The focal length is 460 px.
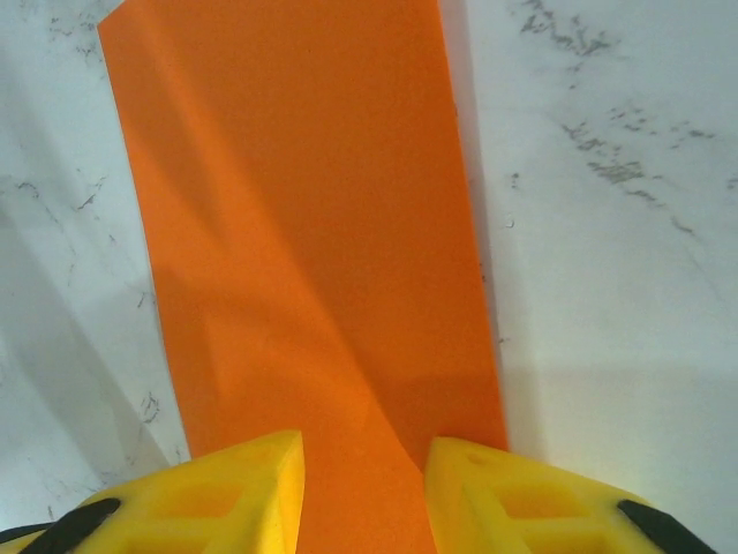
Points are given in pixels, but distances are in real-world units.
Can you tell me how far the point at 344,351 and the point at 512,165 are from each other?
51mm

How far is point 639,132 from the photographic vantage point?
0.213 feet

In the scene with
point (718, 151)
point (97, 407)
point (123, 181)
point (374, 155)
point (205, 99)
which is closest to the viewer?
point (718, 151)

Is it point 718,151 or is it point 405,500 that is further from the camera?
point 405,500

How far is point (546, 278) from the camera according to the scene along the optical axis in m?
0.075

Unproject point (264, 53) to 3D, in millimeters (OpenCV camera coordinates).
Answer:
(-23, -49, 98)

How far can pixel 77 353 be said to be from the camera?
16.8 centimetres

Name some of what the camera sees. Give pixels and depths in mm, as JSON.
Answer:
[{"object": "paper", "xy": [311, 231], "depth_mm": 99}]

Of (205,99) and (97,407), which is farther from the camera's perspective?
(97,407)

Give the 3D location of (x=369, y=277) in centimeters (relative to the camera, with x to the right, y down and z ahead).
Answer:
(0.0, -0.1, 9.3)

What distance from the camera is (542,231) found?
0.074 meters

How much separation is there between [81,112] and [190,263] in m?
0.066

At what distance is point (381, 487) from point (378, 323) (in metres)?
0.037

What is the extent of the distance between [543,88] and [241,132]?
0.219ft

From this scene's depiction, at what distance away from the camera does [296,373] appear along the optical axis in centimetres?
10.9

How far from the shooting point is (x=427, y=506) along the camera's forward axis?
0.096m

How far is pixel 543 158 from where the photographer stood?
0.237 ft

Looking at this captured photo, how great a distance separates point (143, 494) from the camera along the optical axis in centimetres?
6.5
